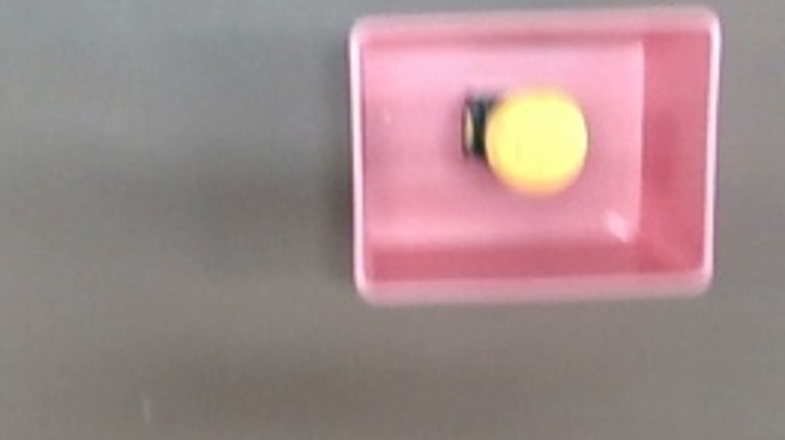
the button at pixel <534, 142> est. width (inches): 1.6
spatial distance the box at pixel <672, 228> to the button at pixel <534, 142> (inches): 3.7
